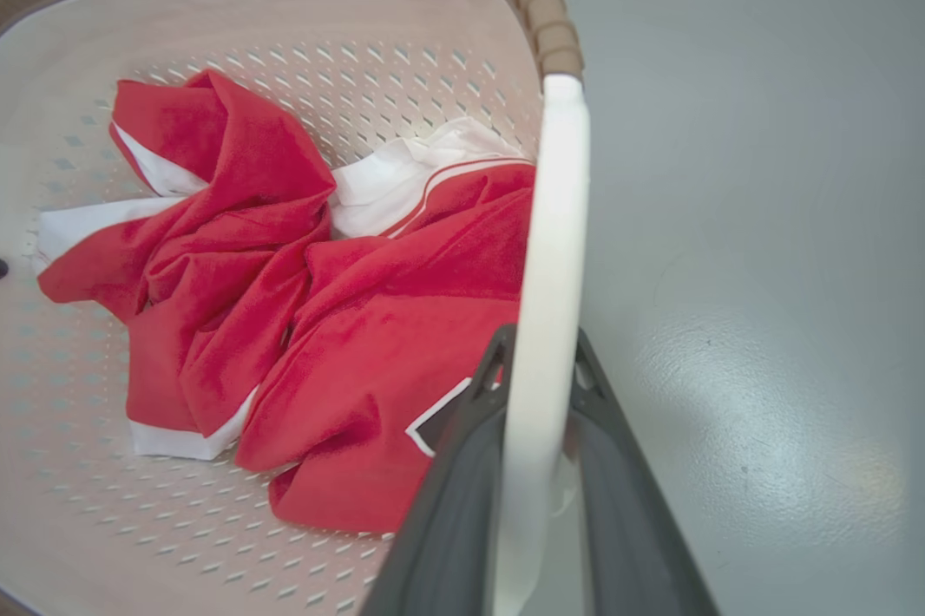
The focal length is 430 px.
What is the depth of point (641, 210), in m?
0.22
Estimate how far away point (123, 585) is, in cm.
14.1
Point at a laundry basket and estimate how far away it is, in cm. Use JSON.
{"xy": [114, 532], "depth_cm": 16.4}
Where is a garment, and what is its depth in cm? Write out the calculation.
Position in the image: (187, 258)
Edges: (75, 209), (289, 321)
Size in the image = sqrt((289 - 75)^2 + (321 - 209)^2) = 242 px
Actual size: about 11.5 cm
Distance from the camera = focal length * actual size / size in the image = 430 * 11.5 / 242 = 20.4 cm
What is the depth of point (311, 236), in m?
0.23
